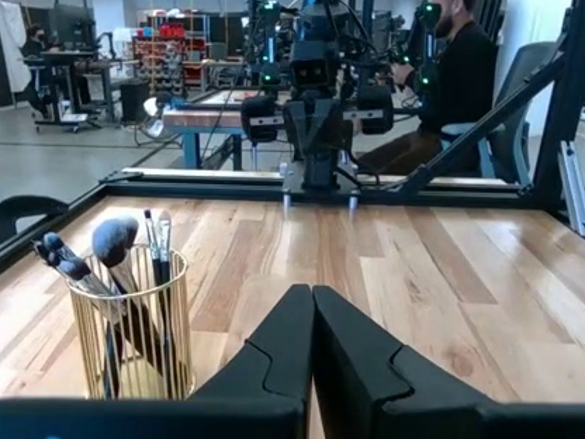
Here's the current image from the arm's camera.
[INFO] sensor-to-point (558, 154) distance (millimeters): 677
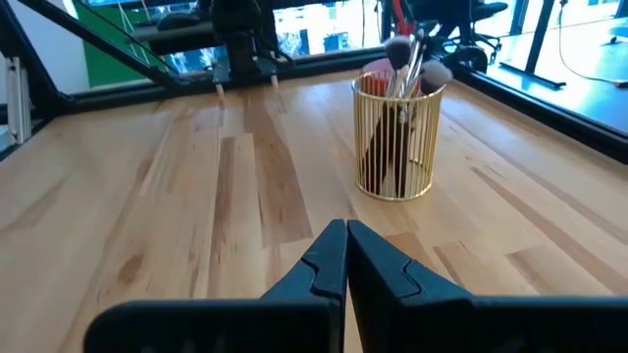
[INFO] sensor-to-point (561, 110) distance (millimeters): 389
